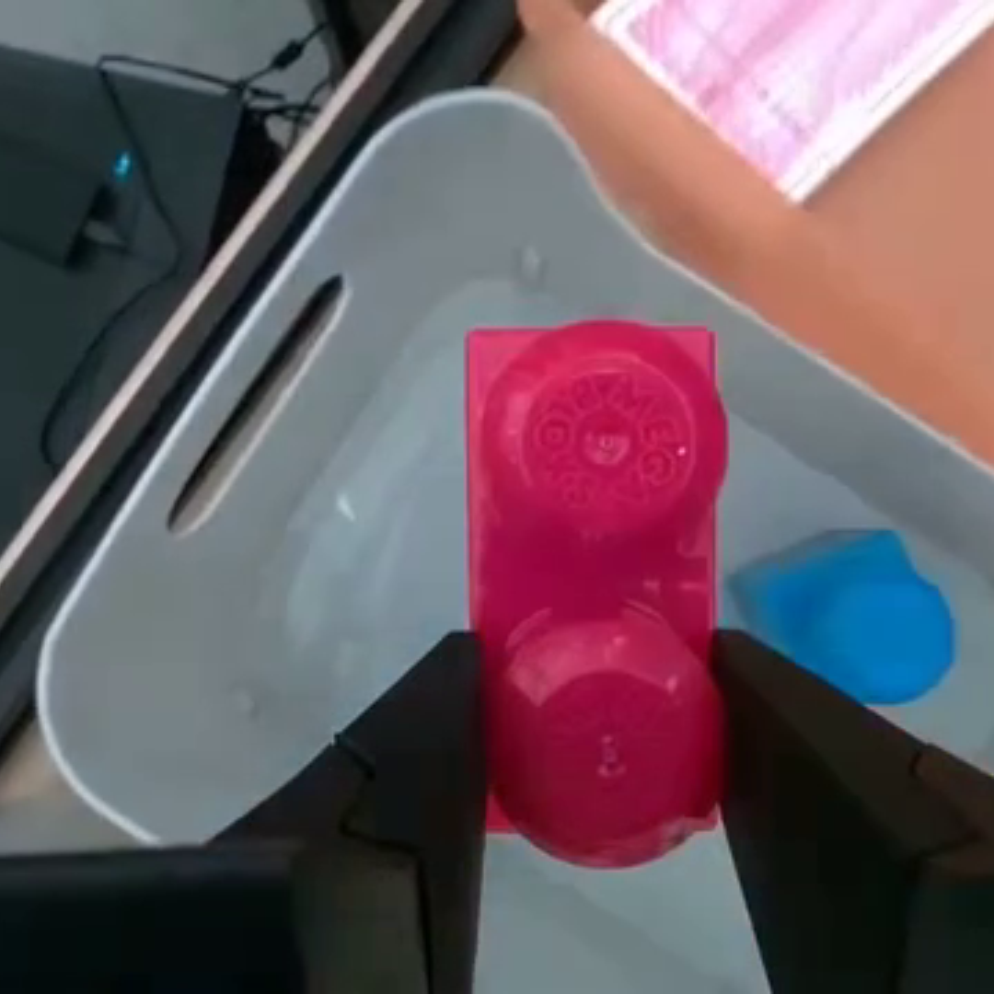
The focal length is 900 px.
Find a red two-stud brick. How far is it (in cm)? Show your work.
Position in the image: (589, 553)
Edges: (596, 321), (596, 865)
Size in pixels = 865 - 321 = 544 px
Actual size ~ 5.7 cm
Depth = focal length * actual size / size in pixels = 900 * 5.7 / 544 = 9.4 cm
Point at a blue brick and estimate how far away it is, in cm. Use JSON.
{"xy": [857, 614], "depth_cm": 17.0}
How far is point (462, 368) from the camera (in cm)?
22.4
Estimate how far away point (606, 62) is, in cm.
20.7
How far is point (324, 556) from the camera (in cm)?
22.4
